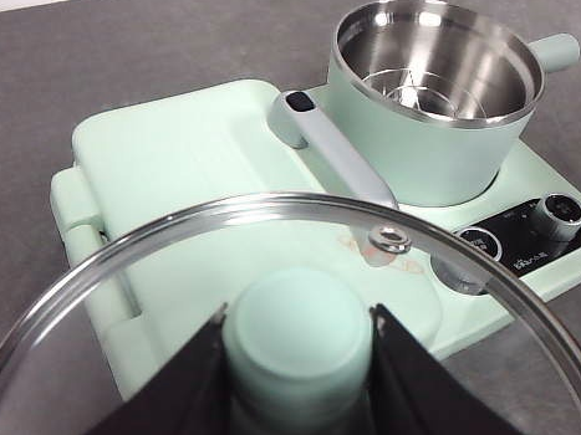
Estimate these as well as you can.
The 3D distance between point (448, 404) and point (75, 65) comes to 587 mm.
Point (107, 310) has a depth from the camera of 169 mm.
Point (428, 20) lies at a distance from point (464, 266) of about 341 mm.
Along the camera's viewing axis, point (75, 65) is 583 mm out.
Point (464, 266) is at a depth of 179 mm.
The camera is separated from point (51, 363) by 152 mm.
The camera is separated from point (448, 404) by 82 mm.
